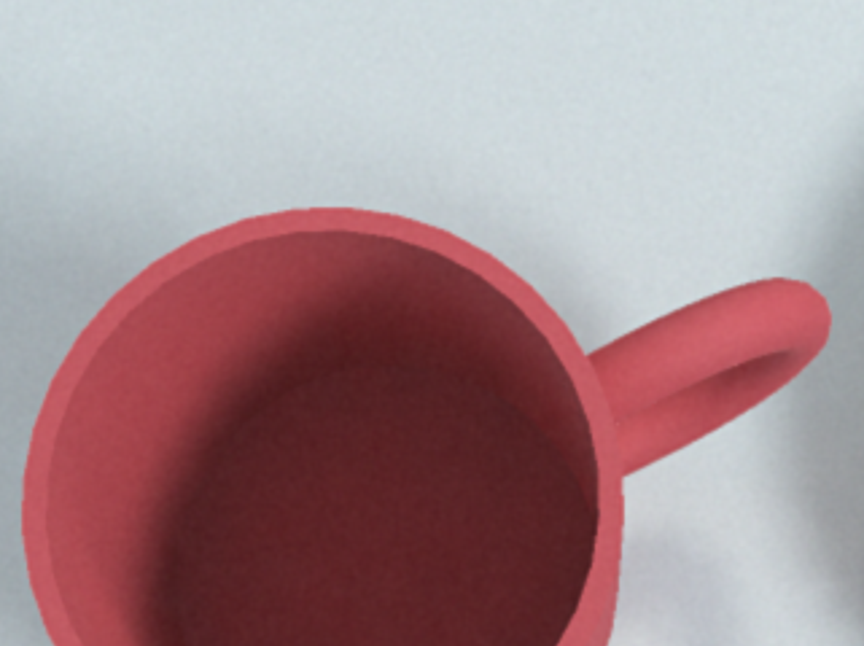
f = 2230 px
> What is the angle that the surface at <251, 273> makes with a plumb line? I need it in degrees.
about 0 deg
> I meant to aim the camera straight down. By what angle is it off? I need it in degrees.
about 13 deg
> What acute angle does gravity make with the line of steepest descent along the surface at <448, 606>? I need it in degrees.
about 90 deg
